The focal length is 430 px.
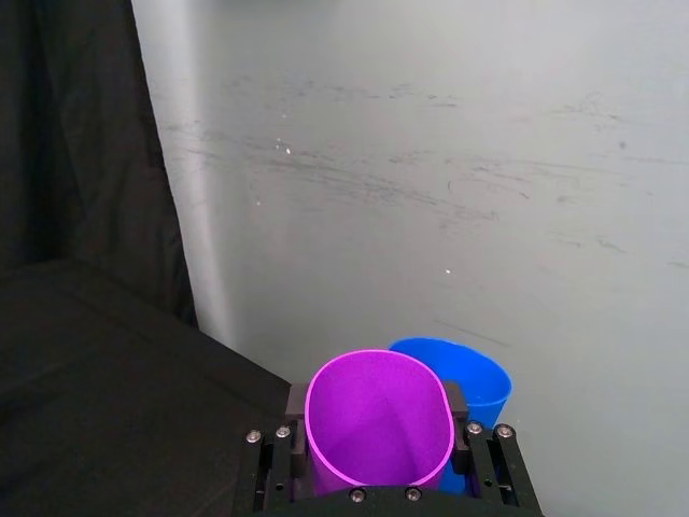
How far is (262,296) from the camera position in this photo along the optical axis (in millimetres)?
940

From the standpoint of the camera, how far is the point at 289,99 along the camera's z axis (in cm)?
71.0

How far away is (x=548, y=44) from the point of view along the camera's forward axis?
46.8 centimetres

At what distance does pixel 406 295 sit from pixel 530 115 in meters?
0.33

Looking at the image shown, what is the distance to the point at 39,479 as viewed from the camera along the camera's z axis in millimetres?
347

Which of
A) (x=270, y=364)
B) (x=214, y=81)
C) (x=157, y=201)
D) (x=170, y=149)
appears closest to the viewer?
(x=214, y=81)

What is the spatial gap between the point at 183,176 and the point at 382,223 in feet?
1.69

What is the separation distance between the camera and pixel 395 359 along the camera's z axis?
156mm

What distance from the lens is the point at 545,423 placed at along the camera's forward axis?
0.62 metres

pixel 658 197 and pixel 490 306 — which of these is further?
pixel 490 306

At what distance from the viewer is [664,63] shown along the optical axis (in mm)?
416

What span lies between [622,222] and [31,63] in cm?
85.8

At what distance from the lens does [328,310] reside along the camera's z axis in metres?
0.82

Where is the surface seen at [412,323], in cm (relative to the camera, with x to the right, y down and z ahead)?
(11.6, 10.8, 71.0)

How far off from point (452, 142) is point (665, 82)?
0.23m

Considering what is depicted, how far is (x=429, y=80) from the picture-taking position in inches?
22.04

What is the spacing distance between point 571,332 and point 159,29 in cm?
90.7

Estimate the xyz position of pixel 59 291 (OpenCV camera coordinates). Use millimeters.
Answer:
(-434, 49, 643)

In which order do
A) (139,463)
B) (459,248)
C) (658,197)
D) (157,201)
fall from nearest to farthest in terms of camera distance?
1. (139,463)
2. (658,197)
3. (459,248)
4. (157,201)

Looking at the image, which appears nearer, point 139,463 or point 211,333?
point 139,463

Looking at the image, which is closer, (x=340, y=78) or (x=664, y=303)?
(x=664, y=303)

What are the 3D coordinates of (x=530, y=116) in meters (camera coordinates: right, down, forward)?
(0.222, -0.170, 0.502)

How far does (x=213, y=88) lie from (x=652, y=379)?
0.84 m
